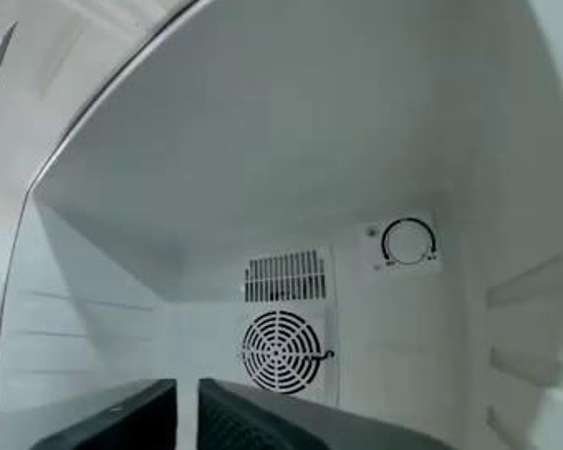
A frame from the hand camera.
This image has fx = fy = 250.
is pixel (303, 73) further away than 7 cm from cam
(yes/no)
=> yes
i need the depth for pixel (5, 333)
=> approx. 12.1 cm
Measure how far pixel (303, 73) and pixel (237, 91) are from each other.
=> approx. 3.5 cm
How much extra depth does pixel (139, 164) have over pixel (118, 129)?
=> approx. 3.1 cm
Kindly provide the distance between pixel (237, 225) and pixel (139, 164).
=> approx. 12.2 cm
Give me the range from the camera to pixel (230, 123).
=> approx. 14.8 cm
Work out how far pixel (237, 225) is from the camera's viewpoint.
=> approx. 26.4 cm
